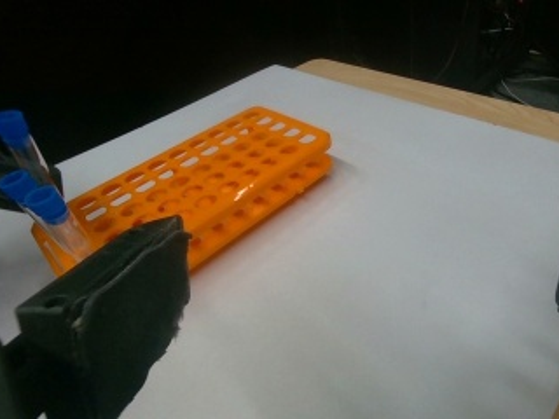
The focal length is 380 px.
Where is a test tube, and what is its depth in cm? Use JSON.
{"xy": [44, 201], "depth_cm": 21.2}
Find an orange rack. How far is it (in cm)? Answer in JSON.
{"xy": [226, 177], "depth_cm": 32.8}
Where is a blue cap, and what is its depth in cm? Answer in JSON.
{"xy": [7, 119], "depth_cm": 22.3}
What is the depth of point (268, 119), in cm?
41.0
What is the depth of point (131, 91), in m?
1.036
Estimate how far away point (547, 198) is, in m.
0.326
